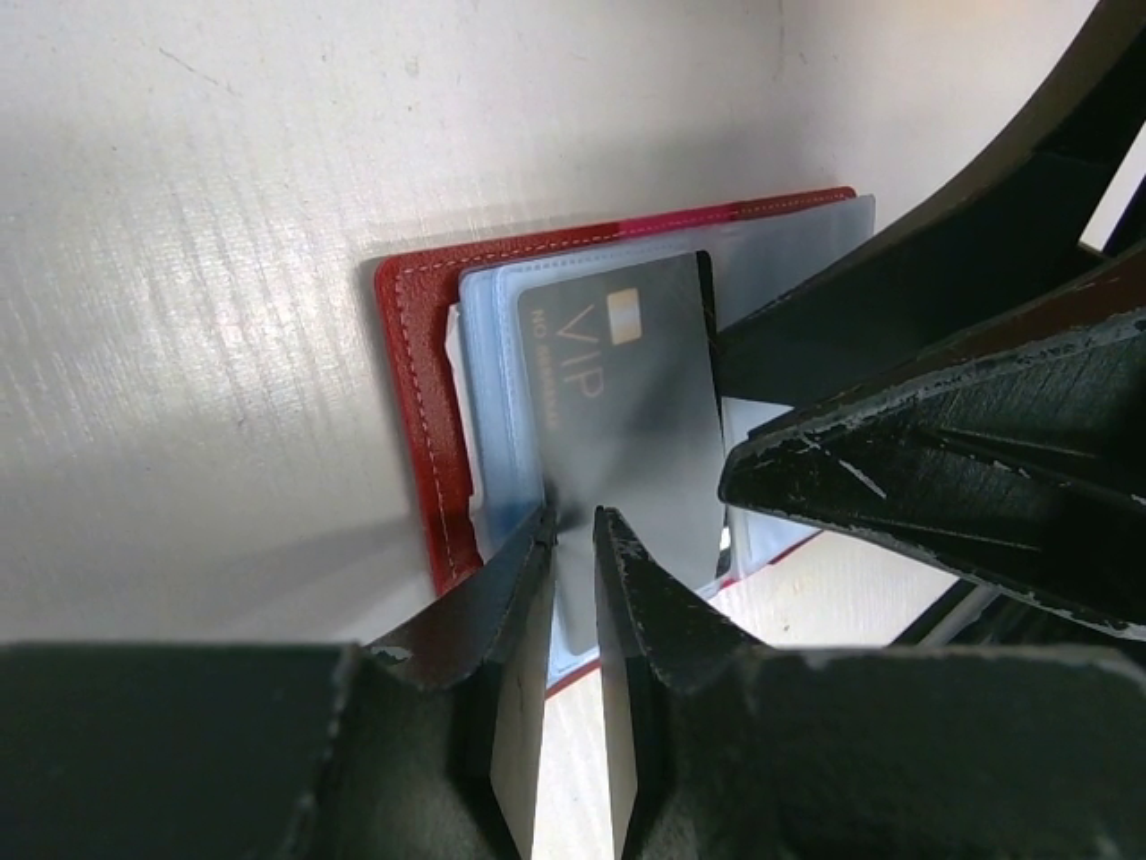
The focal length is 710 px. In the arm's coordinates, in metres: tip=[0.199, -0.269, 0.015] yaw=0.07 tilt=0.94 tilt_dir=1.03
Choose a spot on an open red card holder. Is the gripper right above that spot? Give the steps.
Open red card holder: pixel (409, 395)
Spot straight below the gripper: (559, 518)
Gap right in the picture ≈ -0.031 m
Gap up in the picture ≈ 0.028 m
Picture right, in the arm's axes = (cos(yaw), sin(yaw)) = (cos(0.07), sin(0.07)) = (0.998, 0.070)
Picture up, in the arm's axes = (-sin(yaw), cos(yaw)) = (-0.070, 0.998)
Move = gap right · picture right + gap up · picture up = -0.031 · (0.998, 0.070) + 0.028 · (-0.070, 0.998) = (-0.033, 0.026) m
Goal = tip + move = (0.199, -0.269) + (-0.033, 0.026) = (0.166, -0.243) m
Distance to move = √((-0.033)² + 0.026²) = 0.042 m
Lined up (within 0.02 m)? 0.042 ≥ 0.02, so no
